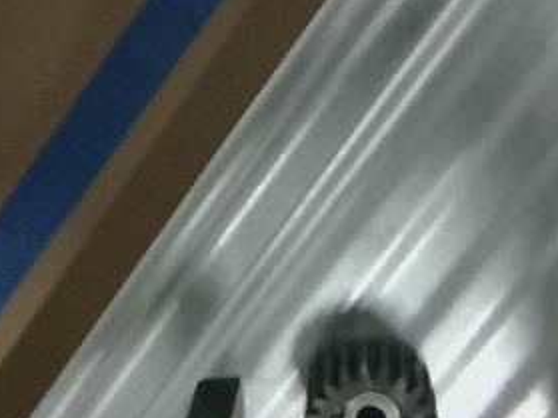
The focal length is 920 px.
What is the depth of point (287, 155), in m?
0.148
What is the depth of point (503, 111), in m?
0.146
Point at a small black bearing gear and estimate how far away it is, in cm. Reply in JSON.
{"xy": [371, 401], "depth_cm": 14.6}
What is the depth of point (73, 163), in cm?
15.1
